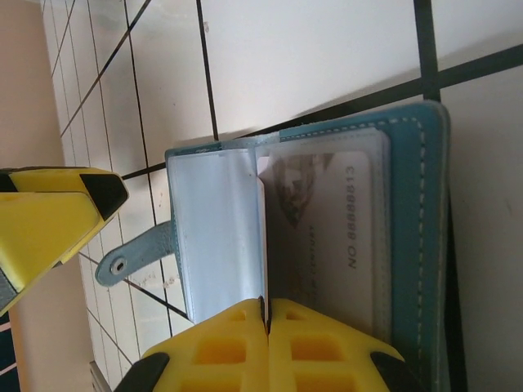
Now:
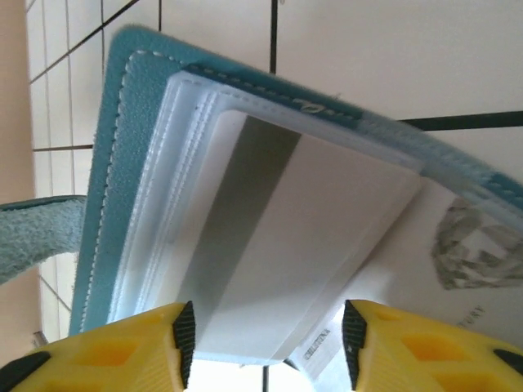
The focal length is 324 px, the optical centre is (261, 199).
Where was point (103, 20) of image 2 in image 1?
[98, 72]
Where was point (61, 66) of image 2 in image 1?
[78, 117]
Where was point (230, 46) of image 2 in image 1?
[180, 76]
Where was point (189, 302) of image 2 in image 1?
on the gripper
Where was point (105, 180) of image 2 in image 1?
moved
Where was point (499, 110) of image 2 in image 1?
[364, 92]
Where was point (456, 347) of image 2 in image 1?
on the gripper
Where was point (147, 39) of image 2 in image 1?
moved
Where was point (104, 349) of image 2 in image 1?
on the gripper
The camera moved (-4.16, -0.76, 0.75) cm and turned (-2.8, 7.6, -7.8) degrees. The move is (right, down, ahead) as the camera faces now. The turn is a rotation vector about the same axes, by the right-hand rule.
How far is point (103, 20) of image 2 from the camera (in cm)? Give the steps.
Match in image 1: (98, 72)
Lens distortion: small
Corrected for the turn = (98, 72) rotated by (2.8, -7.6, 7.8) degrees = (58, 16)
Disparity in x = 58 - 103 = -45 px
Pixels from centre = 58 - 261 = -203 px
Depth = (focal length * move right - pixels from centre * move ahead) / disparity = (324 * (-4.16) - (-203) * 0.75) / (-45) = (-1347.84 - (-152.25)) / (-45) = -1195.59 / (-45) = 26.6 cm
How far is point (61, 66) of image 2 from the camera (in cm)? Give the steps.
Match in image 1: (78, 117)
Lens distortion: small
Corrected for the turn = (78, 117) rotated by (2.8, -7.6, 7.8) degrees = (29, 62)
Disparity in x = 29 - 61 = -32 px
Pixels from centre = 29 - 261 = -232 px
Depth = (focal length * move right - pixels from centre * move ahead) / disparity = (324 * (-4.16) - (-232) * 0.75) / (-32) = (-1347.84 - (-174)) / (-32) = -1173.84 / (-32) = 36.7 cm
